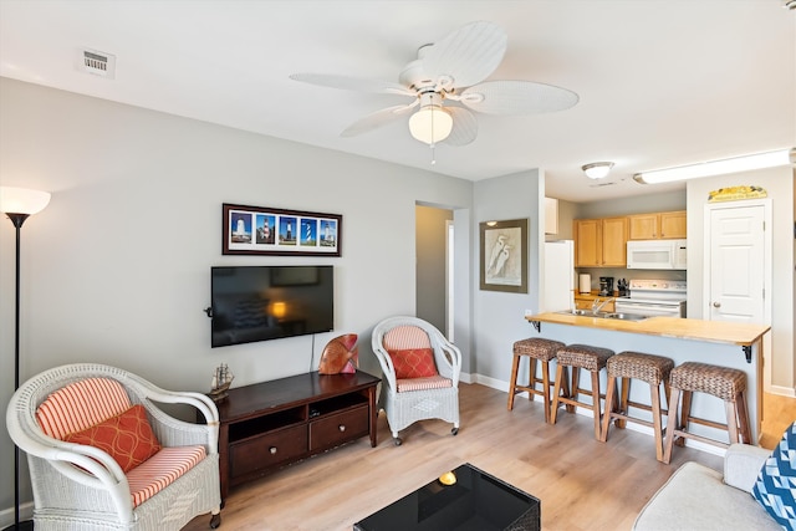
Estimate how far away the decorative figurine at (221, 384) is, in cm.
255.1
